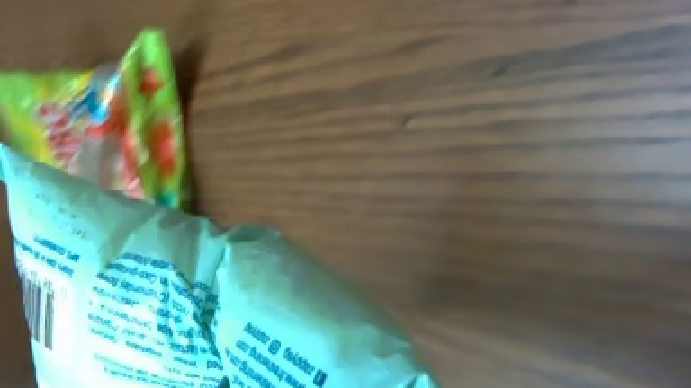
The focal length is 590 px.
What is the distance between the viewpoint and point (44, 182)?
110mm

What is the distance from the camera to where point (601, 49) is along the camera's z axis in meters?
0.21

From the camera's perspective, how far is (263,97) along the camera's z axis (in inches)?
12.06

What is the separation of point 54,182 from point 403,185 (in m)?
0.17

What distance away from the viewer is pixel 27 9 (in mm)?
461

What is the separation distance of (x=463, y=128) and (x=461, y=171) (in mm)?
17

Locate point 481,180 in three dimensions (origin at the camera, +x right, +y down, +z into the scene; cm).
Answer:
(5.3, -0.5, 23.7)

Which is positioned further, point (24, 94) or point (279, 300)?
point (24, 94)

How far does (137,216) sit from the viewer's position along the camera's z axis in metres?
0.10

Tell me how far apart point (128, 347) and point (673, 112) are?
183mm

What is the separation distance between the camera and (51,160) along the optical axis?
1.312ft

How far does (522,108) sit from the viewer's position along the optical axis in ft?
0.74

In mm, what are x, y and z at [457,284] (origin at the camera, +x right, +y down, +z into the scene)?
(45, 37, 245)

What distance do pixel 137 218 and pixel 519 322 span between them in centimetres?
17.0

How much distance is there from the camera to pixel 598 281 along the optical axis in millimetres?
213

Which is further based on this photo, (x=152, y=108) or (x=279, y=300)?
(x=152, y=108)

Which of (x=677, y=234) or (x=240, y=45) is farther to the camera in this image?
(x=240, y=45)

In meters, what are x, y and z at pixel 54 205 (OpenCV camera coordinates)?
(-0.055, 0.002, 0.105)

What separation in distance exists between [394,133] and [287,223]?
0.08 metres

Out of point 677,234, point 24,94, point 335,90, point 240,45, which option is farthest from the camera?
point 24,94

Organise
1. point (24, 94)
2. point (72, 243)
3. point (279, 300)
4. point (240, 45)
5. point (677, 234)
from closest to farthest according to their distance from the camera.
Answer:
point (279, 300) < point (72, 243) < point (677, 234) < point (240, 45) < point (24, 94)

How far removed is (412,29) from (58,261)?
0.19 meters

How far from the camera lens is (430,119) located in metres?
0.25
